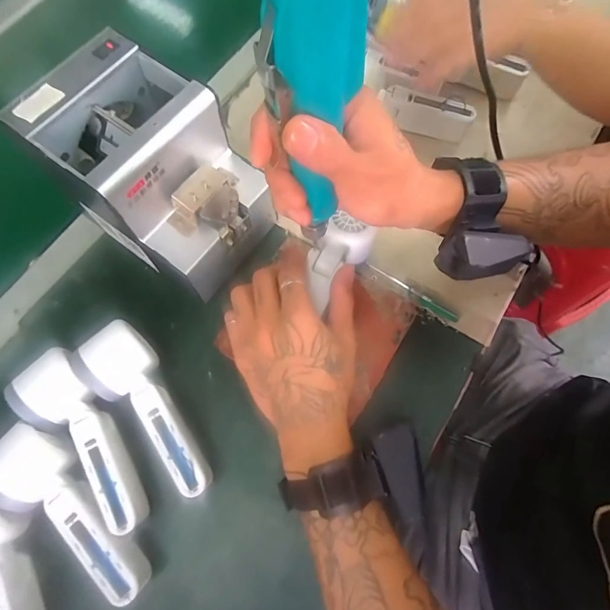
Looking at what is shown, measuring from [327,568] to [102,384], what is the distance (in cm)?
22.9

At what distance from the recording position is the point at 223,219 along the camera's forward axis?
353mm

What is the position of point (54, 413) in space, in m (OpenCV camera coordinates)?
(-0.210, 0.091, 0.325)

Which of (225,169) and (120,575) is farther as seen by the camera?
(225,169)

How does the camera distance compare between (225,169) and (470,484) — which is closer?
(225,169)

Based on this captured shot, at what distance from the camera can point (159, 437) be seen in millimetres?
324

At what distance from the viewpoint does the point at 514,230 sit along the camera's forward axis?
31.2cm

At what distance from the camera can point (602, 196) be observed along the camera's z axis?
0.987 feet

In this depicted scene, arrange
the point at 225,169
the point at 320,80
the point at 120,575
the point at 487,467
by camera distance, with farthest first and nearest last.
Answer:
the point at 487,467 → the point at 225,169 → the point at 120,575 → the point at 320,80

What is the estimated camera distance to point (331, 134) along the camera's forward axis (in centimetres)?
20.7

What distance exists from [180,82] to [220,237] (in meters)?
0.13

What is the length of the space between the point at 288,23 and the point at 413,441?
0.26 metres

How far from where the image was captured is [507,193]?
29.3cm

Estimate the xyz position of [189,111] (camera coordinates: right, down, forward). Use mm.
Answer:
(-91, -151, 305)

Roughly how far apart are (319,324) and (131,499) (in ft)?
0.69

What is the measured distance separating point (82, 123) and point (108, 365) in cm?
20.3

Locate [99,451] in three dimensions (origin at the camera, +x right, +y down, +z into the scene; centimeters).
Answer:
(-16.9, 12.0, 32.0)

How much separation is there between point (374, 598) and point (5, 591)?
0.880 feet

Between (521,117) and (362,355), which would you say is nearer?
(362,355)

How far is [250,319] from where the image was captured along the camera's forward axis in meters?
0.31

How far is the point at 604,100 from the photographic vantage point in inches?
15.39

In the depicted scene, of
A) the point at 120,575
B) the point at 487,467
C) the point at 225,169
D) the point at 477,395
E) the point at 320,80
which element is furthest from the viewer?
the point at 477,395

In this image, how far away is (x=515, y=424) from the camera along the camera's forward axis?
0.47m
